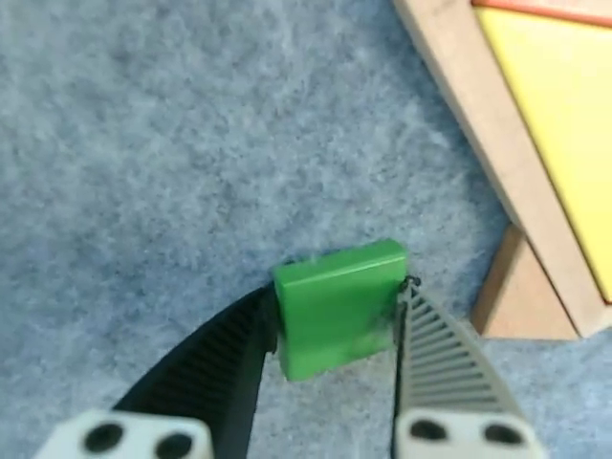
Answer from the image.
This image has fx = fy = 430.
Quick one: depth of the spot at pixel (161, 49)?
Somewhere near 8.3cm.
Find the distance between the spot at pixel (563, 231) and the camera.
It's roughly 10.7cm from the lens.
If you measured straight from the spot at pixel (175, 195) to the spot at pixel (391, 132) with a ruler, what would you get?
Looks like 5.2cm.
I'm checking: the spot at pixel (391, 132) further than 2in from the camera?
Yep
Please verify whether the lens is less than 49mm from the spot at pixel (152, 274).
Nope
